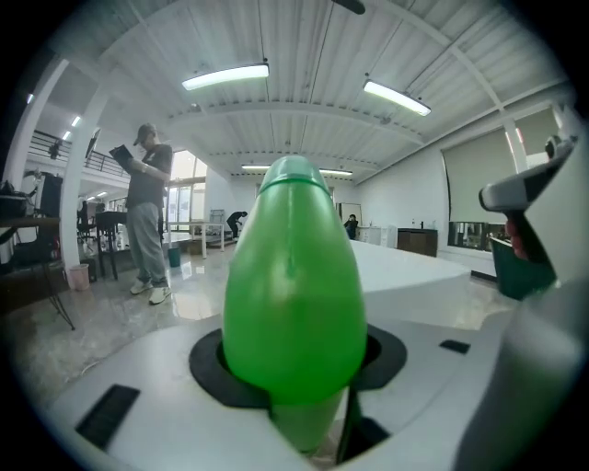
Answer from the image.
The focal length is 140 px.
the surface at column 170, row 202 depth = 17 ft
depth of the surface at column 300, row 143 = 11 ft
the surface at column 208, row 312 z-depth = 3 ft
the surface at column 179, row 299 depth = 4 ft
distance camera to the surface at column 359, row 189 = 18 ft
